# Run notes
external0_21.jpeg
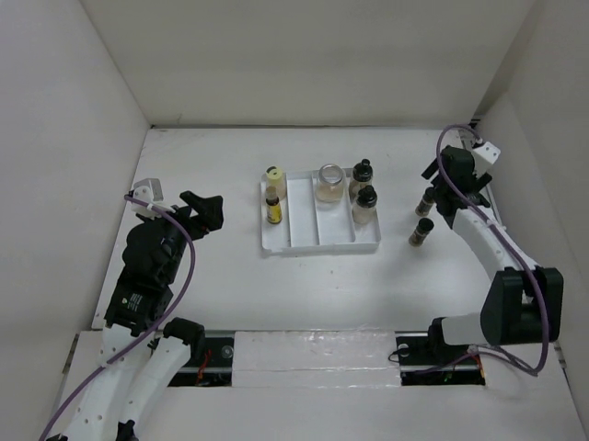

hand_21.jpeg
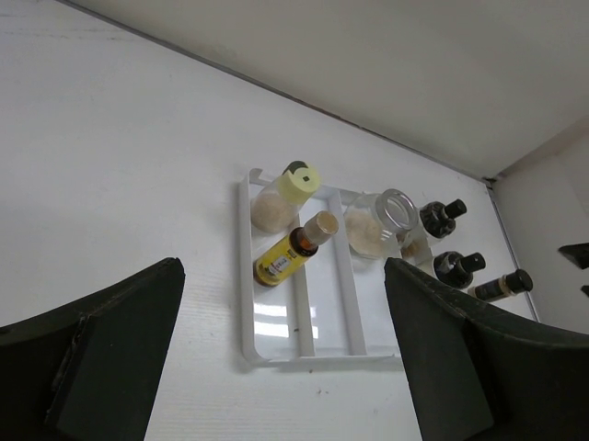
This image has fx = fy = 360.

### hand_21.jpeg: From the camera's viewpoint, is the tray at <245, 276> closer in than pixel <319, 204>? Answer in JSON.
{"value": true}

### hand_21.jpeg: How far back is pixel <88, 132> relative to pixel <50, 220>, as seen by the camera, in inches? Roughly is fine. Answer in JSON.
{"value_in": 3}

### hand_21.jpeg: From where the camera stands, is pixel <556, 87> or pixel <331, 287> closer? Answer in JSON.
{"value": "pixel <331, 287>"}

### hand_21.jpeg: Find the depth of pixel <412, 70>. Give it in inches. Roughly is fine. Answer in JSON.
{"value_in": 26}

